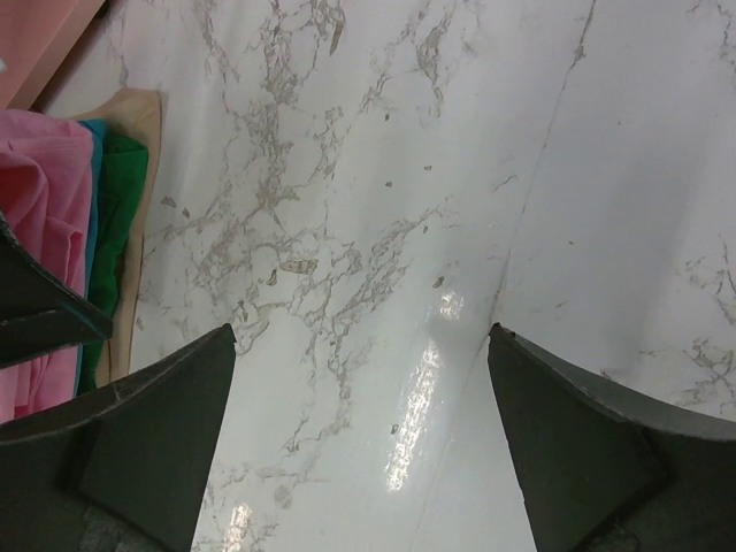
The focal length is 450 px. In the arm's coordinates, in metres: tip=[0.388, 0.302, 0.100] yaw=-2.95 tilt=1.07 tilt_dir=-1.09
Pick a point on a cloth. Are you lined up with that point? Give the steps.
Cloth: at (44, 150)
Spot straight below the gripper: (439, 338)
Offset right in the picture ~ -0.221 m
Offset up in the picture ~ 0.114 m
Picture right, in the arm's axes = (cos(yaw), sin(yaw)) = (cos(-2.95), sin(-2.95)) = (-0.982, -0.190)
Picture up, in the arm's axes = (-sin(yaw), cos(yaw)) = (0.190, -0.982)
Move = offset right * picture right + offset up * picture up = -0.221 * (-0.982, -0.190) + 0.114 * (0.190, -0.982) = (0.239, -0.070) m
New position = tip + move = (0.388, 0.302) + (0.239, -0.070) = (0.627, 0.232) m
Length of the move = sqrt(0.239**2 + (-0.070)**2) = 0.249 m
Lined up (within 0.02 m)? 0.249 >= 0.02, so no
